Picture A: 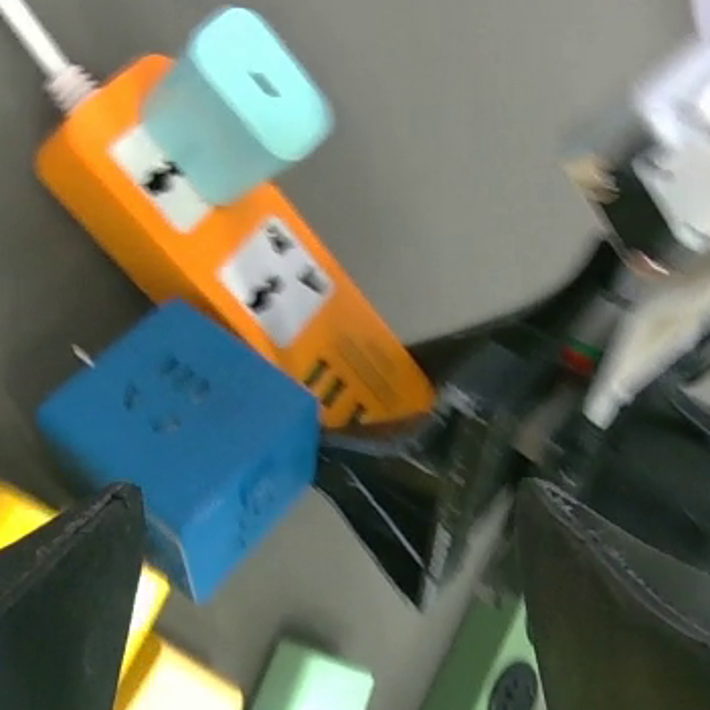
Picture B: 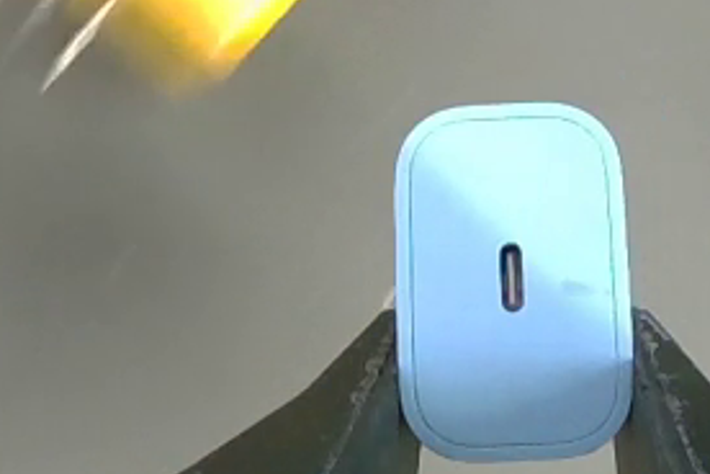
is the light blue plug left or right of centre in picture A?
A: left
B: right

A

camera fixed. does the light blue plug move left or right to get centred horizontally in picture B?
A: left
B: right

A

